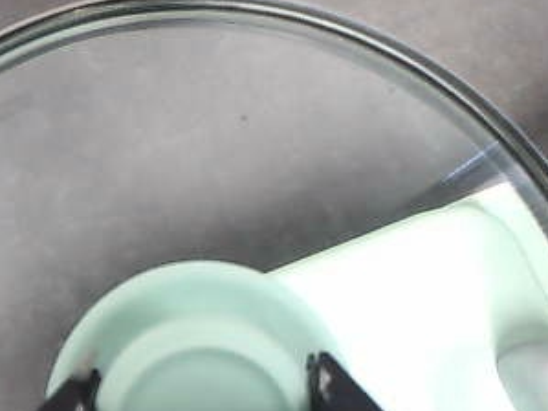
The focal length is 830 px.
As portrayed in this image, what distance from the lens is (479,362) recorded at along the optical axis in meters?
0.322

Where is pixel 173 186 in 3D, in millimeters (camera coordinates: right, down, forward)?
(-50, -10, 413)

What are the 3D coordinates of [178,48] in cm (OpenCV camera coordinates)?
(-4.9, -8.1, 42.6)

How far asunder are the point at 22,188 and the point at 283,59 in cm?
14.8

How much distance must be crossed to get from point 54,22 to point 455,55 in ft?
1.057

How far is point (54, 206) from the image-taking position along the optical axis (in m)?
0.404

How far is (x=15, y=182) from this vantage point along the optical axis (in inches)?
15.90

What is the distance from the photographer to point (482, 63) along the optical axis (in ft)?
1.451

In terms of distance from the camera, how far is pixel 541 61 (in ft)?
1.463

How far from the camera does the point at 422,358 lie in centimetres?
32.1

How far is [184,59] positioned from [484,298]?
7.68 inches

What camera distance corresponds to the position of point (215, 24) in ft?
0.535

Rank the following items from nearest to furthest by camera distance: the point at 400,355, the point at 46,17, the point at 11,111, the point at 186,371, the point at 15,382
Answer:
1. the point at 186,371
2. the point at 46,17
3. the point at 400,355
4. the point at 15,382
5. the point at 11,111

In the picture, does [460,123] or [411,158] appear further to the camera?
[411,158]

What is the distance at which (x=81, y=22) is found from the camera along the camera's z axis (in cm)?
15.4

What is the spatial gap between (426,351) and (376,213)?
112 mm

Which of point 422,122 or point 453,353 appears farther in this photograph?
point 422,122

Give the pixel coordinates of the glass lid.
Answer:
[63, 167]
